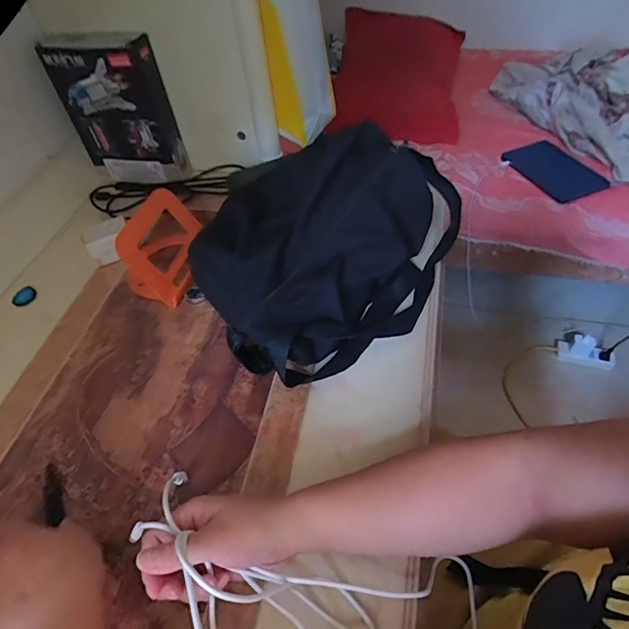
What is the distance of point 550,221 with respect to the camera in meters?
1.155

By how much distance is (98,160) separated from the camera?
745 millimetres

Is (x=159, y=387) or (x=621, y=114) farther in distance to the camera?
(x=621, y=114)

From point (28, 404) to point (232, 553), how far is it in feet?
1.080

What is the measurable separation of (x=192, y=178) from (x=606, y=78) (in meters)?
1.437

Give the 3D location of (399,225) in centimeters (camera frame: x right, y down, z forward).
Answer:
(10.7, -11.1, 54.7)

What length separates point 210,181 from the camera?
733 millimetres

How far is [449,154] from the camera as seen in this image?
134.0 cm

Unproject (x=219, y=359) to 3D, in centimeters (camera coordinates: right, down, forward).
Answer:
(-11.0, 5.2, 50.8)

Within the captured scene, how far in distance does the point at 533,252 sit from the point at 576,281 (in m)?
0.233

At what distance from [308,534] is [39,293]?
1.654 feet

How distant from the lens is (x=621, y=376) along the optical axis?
1.288m

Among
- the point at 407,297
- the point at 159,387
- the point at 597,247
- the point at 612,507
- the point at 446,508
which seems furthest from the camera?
the point at 597,247

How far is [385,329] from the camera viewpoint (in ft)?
1.614

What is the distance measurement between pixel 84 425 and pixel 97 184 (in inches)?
18.36

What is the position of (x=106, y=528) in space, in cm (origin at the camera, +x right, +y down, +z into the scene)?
(-18.9, 19.5, 39.8)

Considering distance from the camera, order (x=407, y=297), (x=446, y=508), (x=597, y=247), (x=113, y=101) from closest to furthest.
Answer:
(x=446, y=508)
(x=407, y=297)
(x=113, y=101)
(x=597, y=247)

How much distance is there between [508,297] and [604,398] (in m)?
0.398

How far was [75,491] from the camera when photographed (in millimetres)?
423

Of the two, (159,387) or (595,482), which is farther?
(159,387)

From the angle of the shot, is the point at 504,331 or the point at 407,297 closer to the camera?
the point at 407,297

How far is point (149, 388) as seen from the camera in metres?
0.491

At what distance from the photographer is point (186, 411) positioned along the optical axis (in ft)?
1.541
